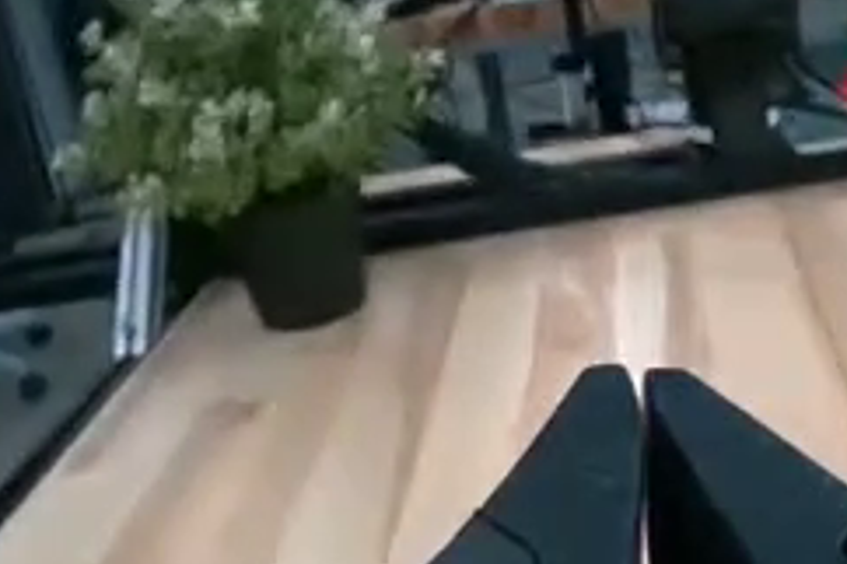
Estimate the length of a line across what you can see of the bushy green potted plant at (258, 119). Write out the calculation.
Physical size ≈ 15.3 cm
Endpoints: (89, 63), (378, 159)
Size in the image = √((378 - 89)² + (159 - 63)²) = 305 px
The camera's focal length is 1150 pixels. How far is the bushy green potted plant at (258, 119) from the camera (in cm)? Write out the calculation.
Depth = focal length × physical size / size in the image = 1150 × 15.3 / 305 = 57.7 cm
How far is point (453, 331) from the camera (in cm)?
60.1
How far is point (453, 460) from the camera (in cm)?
47.9
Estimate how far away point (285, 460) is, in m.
0.505
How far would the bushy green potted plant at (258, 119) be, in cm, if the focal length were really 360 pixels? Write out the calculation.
Depth = focal length × physical size / size in the image = 360 × 15.3 / 305 = 18.1 cm
